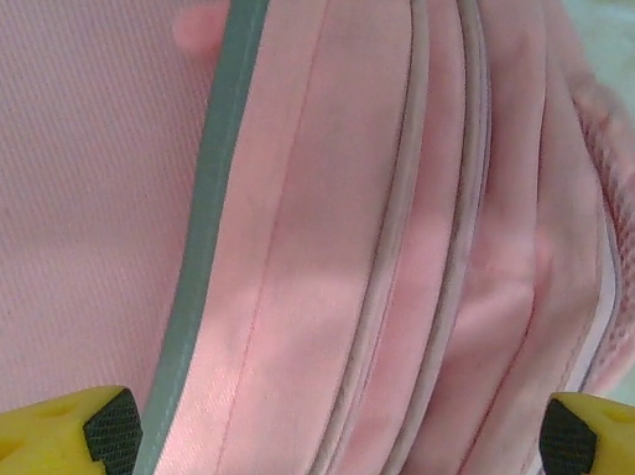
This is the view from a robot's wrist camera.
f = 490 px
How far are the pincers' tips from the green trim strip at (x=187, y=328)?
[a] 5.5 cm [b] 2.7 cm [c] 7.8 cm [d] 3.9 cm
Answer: [a] 5.5 cm
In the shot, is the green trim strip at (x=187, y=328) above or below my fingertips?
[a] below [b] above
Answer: [b] above
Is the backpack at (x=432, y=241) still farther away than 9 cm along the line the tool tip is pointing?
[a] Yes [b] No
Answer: [b] No
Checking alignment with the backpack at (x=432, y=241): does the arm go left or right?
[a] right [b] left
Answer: [a] right
